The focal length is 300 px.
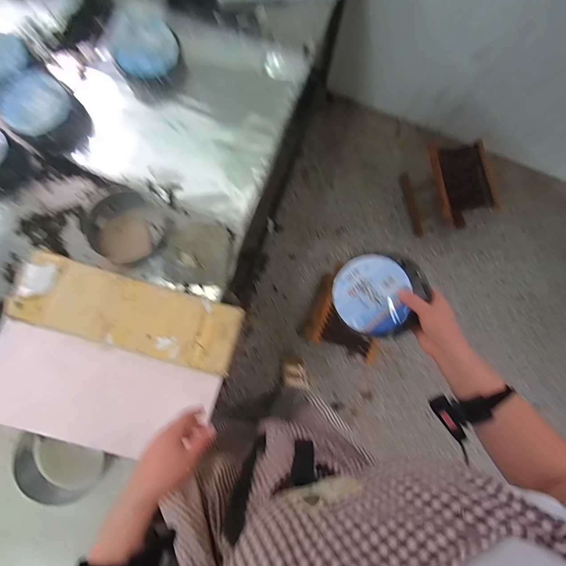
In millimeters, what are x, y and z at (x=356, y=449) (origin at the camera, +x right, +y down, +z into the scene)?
(158, 360, 637)

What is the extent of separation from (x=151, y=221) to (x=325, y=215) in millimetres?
980

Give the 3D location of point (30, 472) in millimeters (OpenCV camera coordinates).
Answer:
(-529, 397, 620)

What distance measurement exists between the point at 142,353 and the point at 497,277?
67.37 inches

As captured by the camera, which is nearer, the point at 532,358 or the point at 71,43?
the point at 71,43

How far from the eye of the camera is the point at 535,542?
194 mm

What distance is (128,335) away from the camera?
0.674 m

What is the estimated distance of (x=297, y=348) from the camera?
4.566ft

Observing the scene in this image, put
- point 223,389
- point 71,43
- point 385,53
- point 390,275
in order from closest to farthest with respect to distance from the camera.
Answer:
point 390,275
point 71,43
point 223,389
point 385,53

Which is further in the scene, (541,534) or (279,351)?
(279,351)

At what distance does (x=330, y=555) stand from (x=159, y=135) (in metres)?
0.891

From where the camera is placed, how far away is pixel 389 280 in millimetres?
537

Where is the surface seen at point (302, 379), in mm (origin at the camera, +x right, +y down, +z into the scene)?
(84, 426, 1305)

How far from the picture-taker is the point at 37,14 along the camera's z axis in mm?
839

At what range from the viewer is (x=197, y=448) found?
42.2cm

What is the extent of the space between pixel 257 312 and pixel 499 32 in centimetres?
144.1

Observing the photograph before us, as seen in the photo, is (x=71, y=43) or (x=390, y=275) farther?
(x=71, y=43)

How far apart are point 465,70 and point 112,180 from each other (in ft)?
5.000

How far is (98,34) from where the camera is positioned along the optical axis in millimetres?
816

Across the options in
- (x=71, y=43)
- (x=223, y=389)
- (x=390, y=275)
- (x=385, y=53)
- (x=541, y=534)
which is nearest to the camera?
(x=541, y=534)

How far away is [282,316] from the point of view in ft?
4.650

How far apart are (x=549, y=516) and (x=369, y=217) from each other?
1.470 m

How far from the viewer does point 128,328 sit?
679 mm
